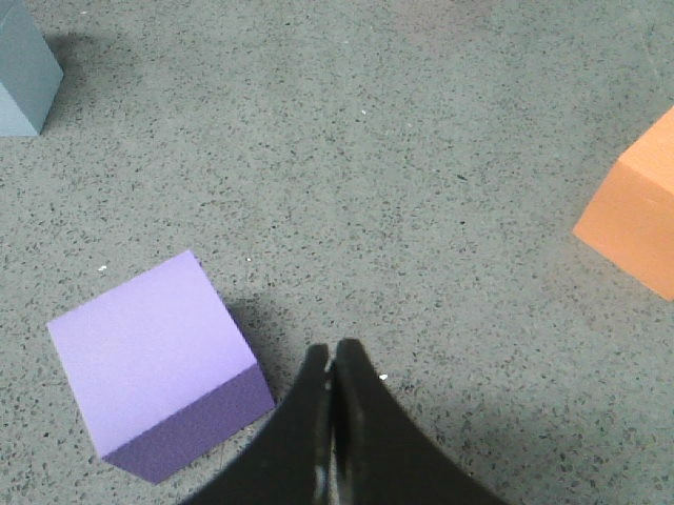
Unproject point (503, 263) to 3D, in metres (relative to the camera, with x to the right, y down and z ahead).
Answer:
(0.092, 0.013, 0.282)

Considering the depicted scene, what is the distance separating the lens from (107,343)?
0.649 feet

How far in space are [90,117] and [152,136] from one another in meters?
0.048

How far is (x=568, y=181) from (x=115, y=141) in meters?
0.282

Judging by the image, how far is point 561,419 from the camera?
238 millimetres

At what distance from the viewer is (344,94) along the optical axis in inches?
13.99

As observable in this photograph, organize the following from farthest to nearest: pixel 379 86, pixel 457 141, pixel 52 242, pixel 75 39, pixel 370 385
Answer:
1. pixel 75 39
2. pixel 379 86
3. pixel 457 141
4. pixel 52 242
5. pixel 370 385

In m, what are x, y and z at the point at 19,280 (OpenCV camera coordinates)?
(-0.168, 0.022, 0.281)

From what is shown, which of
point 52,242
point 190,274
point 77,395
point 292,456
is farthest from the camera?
point 52,242

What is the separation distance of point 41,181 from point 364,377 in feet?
0.963

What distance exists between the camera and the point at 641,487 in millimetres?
222

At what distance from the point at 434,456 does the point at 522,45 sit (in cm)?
37.3

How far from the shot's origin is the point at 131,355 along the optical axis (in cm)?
19.6

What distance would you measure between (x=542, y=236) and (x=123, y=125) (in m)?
0.269

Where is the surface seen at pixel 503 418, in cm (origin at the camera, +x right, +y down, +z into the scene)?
(7.8, 8.1, 23.8)

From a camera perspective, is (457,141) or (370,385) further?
(457,141)

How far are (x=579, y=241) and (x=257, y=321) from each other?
0.595ft

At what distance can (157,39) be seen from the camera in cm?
38.9

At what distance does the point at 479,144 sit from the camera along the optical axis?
32.9cm

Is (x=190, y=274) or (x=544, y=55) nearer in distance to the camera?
(x=190, y=274)

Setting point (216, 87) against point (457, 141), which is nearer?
point (457, 141)

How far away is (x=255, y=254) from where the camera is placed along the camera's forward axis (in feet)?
0.943

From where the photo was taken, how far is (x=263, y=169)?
1.050ft
